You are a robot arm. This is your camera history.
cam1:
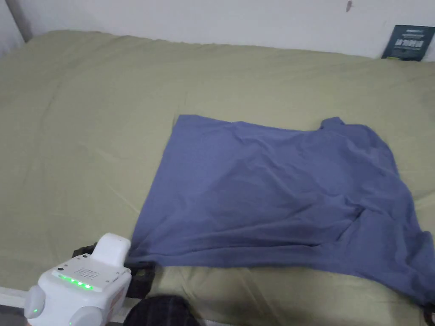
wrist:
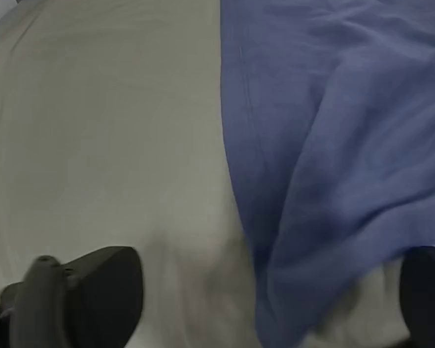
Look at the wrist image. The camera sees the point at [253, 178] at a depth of six inches.
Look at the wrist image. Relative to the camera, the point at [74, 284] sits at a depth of three inches.
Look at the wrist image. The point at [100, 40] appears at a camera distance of twelve inches.
